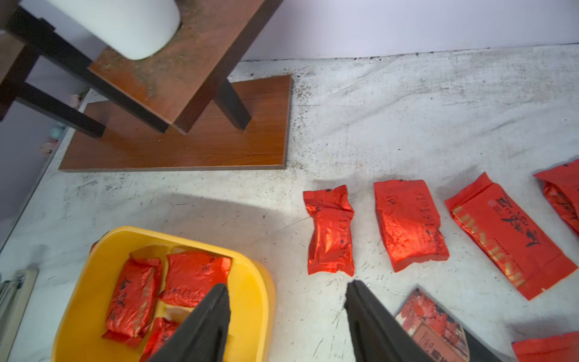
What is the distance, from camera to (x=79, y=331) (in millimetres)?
245

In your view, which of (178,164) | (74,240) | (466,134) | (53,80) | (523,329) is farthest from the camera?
(53,80)

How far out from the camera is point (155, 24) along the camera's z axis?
170mm

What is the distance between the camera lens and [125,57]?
195 mm

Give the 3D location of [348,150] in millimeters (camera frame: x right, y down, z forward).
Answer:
(87, -34, 284)

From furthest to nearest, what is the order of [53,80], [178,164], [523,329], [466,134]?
[53,80] → [178,164] → [466,134] → [523,329]

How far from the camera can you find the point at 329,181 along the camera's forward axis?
278 millimetres

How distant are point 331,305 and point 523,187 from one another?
0.801ft

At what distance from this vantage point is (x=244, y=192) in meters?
0.304

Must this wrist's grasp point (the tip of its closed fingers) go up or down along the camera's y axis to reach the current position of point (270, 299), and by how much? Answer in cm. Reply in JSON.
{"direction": "down", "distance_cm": 6.5}

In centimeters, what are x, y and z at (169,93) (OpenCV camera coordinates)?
(-9.4, -6.2, 16.3)

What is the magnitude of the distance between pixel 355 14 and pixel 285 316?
371 mm

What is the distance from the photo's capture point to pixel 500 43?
274 mm

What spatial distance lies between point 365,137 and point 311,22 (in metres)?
0.174

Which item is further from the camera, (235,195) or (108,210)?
(108,210)

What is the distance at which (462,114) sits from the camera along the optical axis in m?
0.262

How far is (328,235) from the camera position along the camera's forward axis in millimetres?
224

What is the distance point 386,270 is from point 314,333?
0.105 metres

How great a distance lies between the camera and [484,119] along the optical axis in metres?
0.254

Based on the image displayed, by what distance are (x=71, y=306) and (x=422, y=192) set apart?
1.390 ft

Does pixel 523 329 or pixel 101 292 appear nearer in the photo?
pixel 523 329

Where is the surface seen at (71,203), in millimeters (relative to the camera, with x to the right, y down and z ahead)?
(-409, 48, 387)

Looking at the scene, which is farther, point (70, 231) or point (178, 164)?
point (70, 231)

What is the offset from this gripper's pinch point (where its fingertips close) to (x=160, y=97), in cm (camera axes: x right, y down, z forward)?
(-10.2, -11.0, 6.8)

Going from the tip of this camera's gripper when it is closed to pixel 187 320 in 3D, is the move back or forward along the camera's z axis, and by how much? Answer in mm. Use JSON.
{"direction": "back", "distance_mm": 24}

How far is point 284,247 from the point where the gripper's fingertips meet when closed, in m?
0.172

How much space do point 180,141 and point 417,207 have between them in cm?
35.6
